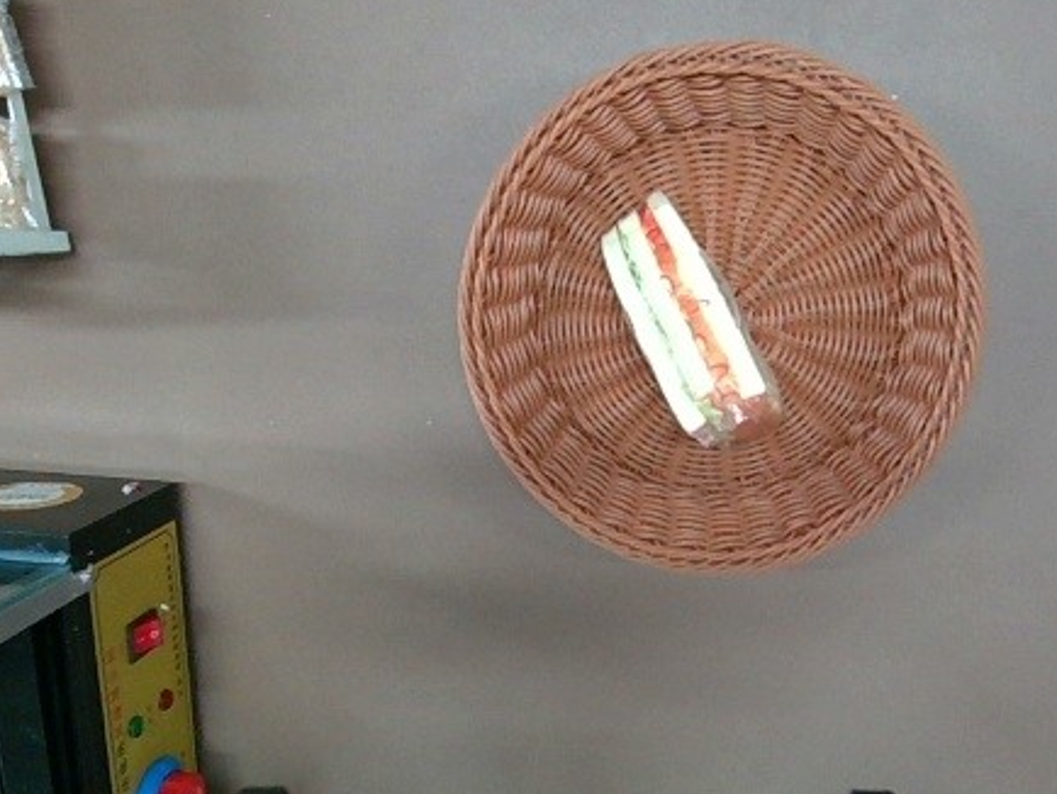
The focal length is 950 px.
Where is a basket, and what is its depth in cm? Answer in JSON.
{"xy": [887, 432], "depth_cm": 56.4}
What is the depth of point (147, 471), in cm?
63.3
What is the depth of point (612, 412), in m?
0.59
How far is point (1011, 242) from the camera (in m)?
0.56
